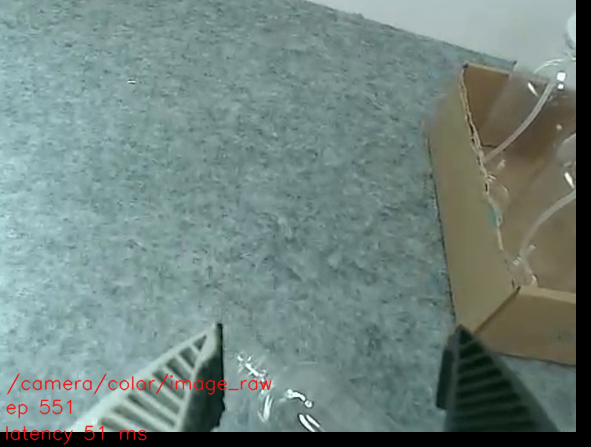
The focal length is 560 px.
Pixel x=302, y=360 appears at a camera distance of 27.7 centimeters.
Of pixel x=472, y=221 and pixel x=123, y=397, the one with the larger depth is pixel x=472, y=221.
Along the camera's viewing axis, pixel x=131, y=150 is 34.1 centimeters out.
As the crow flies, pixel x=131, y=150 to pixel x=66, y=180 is 4.4 centimeters.
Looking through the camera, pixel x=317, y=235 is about 33.1 centimeters away.
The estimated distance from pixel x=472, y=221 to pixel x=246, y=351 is 14.4 centimeters.
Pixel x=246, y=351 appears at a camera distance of 27.4 centimeters.
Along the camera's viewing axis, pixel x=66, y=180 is 31.3 centimeters out.
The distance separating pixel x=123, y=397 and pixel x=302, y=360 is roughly 18.1 centimeters.
